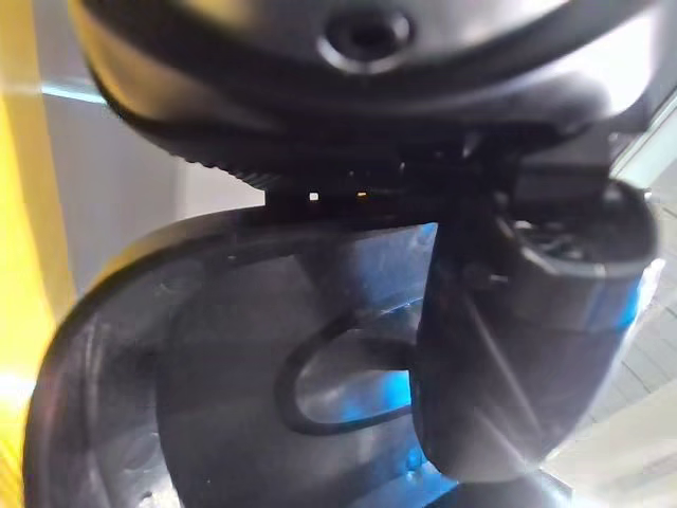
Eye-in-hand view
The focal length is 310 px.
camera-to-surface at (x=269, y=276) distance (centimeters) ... 8
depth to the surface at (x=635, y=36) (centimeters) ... 4
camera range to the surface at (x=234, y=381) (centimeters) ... 9
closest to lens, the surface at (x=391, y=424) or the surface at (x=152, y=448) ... surface at (x=152, y=448)
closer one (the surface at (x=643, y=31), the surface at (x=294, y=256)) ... surface at (x=643, y=31)
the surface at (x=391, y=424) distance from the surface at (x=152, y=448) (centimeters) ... 7
